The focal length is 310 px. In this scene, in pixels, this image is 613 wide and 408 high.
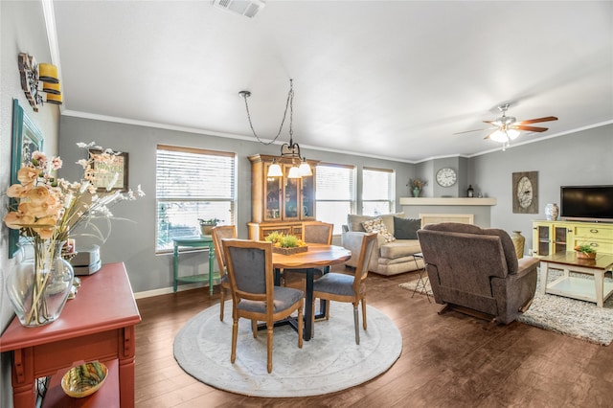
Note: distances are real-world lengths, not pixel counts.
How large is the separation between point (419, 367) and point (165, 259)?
10.9ft

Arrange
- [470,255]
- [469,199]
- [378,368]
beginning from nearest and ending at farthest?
[378,368] < [470,255] < [469,199]

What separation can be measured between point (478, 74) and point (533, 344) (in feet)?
8.70

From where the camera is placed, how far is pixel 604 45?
284cm

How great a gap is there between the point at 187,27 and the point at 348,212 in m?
4.89

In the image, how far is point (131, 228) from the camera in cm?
386

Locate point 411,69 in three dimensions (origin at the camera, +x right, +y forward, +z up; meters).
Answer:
(1.03, 3.01, 1.32)

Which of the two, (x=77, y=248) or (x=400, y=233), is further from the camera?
(x=400, y=233)

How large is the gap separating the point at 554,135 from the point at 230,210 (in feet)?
20.9

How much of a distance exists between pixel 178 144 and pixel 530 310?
15.8 feet

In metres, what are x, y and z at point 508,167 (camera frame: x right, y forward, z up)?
(4.43, 6.75, 0.81)

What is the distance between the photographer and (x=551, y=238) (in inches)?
228

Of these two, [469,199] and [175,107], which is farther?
[469,199]

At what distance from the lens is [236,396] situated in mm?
2014

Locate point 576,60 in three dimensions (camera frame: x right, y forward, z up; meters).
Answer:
(2.73, 3.11, 1.45)

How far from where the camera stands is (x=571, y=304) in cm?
367

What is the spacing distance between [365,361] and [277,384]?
73 cm

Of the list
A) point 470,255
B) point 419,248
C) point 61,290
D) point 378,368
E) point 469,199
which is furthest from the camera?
point 469,199

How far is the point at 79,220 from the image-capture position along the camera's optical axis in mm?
1589

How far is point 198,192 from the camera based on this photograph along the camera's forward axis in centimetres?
445

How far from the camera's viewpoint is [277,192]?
476 centimetres

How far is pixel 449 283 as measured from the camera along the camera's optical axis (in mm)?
3340
